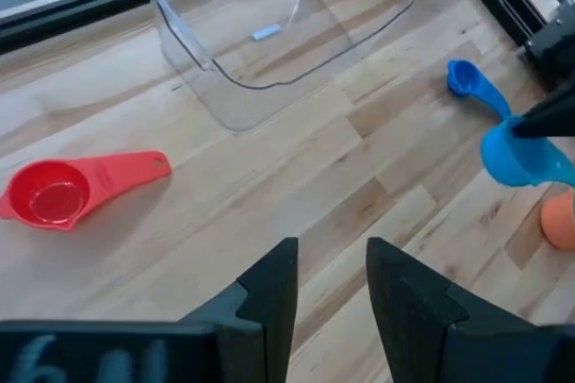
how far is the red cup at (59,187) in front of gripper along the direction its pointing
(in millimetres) ~195 millimetres.
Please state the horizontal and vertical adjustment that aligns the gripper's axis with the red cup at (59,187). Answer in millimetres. 234 millimetres left, 44 millimetres down.
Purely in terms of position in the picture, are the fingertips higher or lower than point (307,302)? Higher.
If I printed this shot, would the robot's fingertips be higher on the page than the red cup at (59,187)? No.
